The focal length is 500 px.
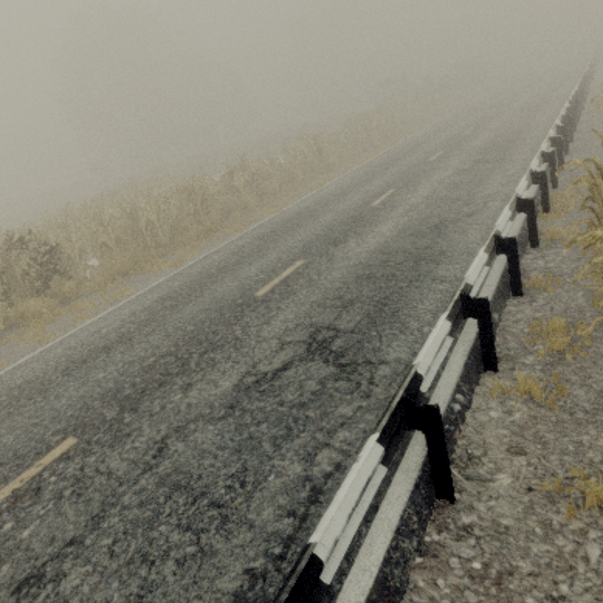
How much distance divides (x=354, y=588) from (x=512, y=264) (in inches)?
201

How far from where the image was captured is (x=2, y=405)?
6.97 m

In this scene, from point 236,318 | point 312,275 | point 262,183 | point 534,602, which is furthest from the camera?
point 262,183

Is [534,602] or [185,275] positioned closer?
[534,602]

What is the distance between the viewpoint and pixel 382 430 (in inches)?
156

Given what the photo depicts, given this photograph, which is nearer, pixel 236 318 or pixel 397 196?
pixel 236 318

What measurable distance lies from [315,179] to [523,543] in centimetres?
1903

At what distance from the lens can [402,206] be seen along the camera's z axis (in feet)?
41.8

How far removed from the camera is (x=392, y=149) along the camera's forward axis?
2393 centimetres

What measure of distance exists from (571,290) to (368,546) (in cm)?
512

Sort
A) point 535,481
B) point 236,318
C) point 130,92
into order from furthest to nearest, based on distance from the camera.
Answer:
point 130,92, point 236,318, point 535,481

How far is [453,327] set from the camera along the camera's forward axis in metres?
5.63

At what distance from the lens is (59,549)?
167 inches

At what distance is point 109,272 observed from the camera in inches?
520

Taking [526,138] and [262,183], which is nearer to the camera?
[526,138]

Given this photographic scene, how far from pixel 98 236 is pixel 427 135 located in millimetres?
18012

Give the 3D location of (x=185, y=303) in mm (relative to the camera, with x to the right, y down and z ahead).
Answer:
(-2276, 3, 9423)

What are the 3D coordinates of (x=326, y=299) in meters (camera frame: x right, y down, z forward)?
(0.35, -0.07, 8.16)
